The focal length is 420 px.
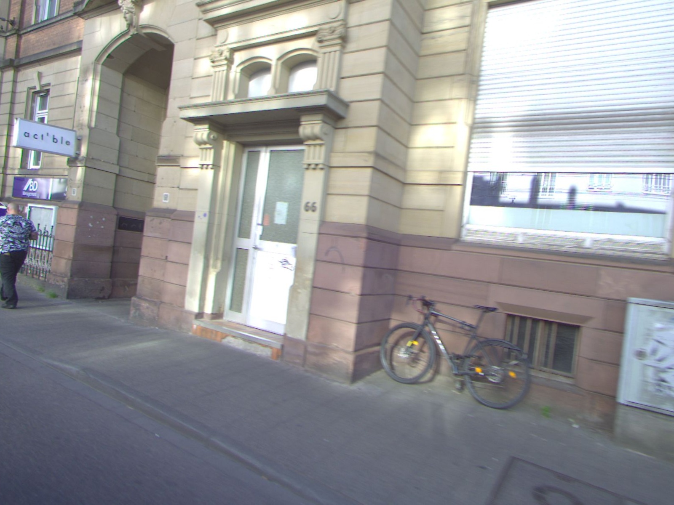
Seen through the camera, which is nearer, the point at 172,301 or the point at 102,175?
the point at 172,301

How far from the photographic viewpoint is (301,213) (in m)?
5.25

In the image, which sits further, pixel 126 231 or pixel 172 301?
pixel 126 231

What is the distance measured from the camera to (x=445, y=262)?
16.8 feet

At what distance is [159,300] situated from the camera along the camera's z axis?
22.0ft

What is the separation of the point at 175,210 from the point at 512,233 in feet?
16.7

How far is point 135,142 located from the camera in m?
9.36

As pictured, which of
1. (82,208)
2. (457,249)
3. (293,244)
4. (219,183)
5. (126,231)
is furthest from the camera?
(126,231)

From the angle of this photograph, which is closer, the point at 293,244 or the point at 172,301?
the point at 293,244

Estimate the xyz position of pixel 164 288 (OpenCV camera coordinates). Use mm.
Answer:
(-2702, 553, 6694)

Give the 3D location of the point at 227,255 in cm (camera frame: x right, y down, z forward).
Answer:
(-165, 4, 643)

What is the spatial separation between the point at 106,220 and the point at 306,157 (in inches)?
224

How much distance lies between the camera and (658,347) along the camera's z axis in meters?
3.59

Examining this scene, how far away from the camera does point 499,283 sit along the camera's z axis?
4761 mm

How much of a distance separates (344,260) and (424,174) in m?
1.64

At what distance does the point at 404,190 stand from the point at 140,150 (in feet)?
21.9

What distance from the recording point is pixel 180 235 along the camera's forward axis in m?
6.54

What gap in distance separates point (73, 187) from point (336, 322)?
6.74 m

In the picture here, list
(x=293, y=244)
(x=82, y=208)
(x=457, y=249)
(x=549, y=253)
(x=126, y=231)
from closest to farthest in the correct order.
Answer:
(x=549, y=253), (x=457, y=249), (x=293, y=244), (x=82, y=208), (x=126, y=231)

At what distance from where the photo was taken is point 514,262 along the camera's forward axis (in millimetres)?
4708

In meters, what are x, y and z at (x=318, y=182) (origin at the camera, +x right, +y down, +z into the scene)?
(-0.22, -0.83, 5.15)

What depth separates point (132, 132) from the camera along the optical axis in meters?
9.32

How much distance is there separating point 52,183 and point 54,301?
405 cm
